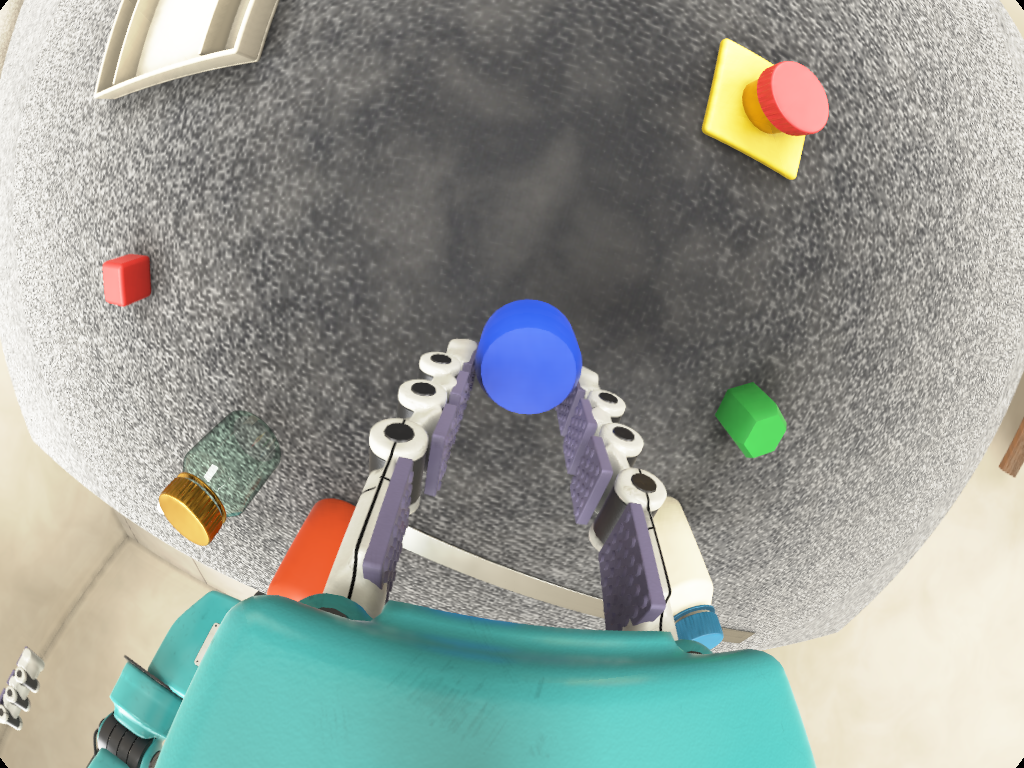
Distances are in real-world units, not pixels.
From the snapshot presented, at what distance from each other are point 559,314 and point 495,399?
0.136ft

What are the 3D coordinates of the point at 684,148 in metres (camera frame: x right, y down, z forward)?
(0.090, -0.123, 0.160)

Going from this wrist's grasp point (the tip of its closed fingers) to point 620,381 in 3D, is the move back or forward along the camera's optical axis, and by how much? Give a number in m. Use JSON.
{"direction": "forward", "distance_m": 0.071}

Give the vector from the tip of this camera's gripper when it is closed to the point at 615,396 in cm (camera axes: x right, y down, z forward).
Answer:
(3.7, 0.0, -0.7)

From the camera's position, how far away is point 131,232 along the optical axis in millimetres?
176

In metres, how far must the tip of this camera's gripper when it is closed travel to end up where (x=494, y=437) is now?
0.10

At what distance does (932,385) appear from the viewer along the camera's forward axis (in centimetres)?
21.0

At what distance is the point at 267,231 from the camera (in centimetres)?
18.4

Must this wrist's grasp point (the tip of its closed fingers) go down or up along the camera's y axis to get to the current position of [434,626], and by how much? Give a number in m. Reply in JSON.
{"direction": "down", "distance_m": 0.026}

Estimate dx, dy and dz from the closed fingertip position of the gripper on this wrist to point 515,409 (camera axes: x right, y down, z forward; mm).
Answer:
(-1, 4, -7)

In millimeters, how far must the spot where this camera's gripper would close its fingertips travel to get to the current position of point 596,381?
33

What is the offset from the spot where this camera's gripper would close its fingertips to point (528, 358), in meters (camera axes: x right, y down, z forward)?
(0.003, -0.014, -0.016)

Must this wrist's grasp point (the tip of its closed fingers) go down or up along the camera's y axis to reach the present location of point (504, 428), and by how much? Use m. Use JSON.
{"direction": "down", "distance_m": 0.023}

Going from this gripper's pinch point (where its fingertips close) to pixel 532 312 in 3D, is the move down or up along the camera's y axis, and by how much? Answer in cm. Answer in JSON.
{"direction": "up", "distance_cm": 3.1}

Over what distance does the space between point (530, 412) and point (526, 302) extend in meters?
0.04

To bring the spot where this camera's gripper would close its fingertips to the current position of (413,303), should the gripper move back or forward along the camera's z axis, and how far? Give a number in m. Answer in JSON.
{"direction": "forward", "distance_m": 0.054}

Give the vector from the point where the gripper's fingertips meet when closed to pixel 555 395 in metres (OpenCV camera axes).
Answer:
(0.013, -0.001, -0.010)

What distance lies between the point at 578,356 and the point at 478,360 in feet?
0.12

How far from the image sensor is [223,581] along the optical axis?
1788 mm

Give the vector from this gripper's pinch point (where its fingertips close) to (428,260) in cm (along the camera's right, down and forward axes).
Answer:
(-4.7, -7.1, 4.3)
